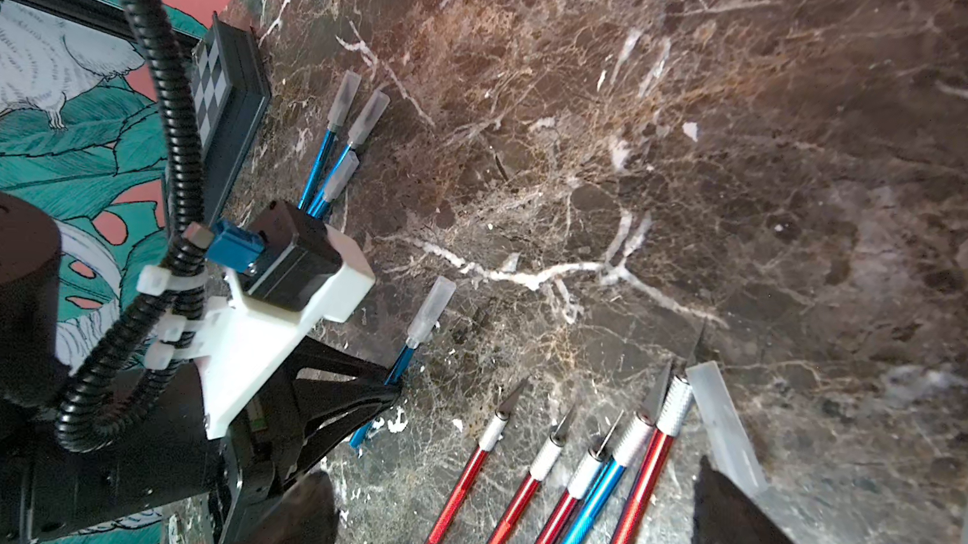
How far to the side of the end effector does the protective cap at (436, 301) lie?
=> 4.3 cm to the left.
Going 10 cm along the direction the fingers point: short of the protective cap at (436, 301) still? Write 1 for yes and 0 for no.
=> 1
